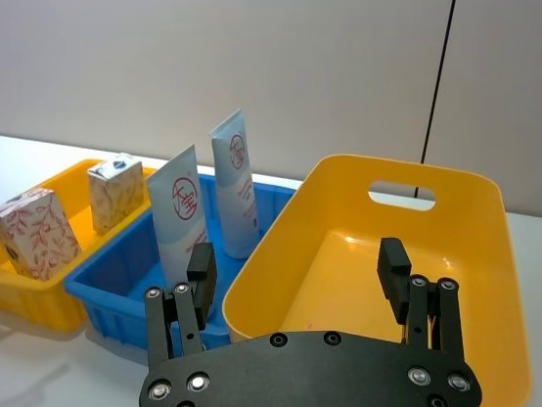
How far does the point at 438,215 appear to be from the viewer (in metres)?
0.428

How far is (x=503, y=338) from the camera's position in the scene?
0.815 ft

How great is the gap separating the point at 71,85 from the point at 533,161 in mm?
761

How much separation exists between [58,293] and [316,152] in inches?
15.90

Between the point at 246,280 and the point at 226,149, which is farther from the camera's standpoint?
the point at 226,149

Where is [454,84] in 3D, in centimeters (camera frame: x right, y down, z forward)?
(23.1, -15.0, 47.7)

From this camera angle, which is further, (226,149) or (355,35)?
(355,35)

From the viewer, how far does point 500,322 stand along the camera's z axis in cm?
26.5

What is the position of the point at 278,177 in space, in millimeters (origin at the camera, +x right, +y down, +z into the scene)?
(13, -45, 664)

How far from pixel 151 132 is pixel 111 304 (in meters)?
0.440

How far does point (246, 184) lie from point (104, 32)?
0.404m

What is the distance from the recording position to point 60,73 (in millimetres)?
706

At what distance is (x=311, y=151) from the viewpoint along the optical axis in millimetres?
614

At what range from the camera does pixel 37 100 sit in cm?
76.1

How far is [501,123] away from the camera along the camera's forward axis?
19.00 inches

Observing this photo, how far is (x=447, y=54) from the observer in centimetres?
46.1

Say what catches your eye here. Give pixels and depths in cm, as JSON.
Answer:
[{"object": "blue tray", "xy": [131, 260], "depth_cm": 42.7}, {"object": "yellow tray", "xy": [12, 290], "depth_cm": 37.8}, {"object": "pale blue tube", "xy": [233, 181], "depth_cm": 41.1}, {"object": "beige carton", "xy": [115, 193], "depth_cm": 47.8}, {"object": "red round logo", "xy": [185, 198], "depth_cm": 33.3}]
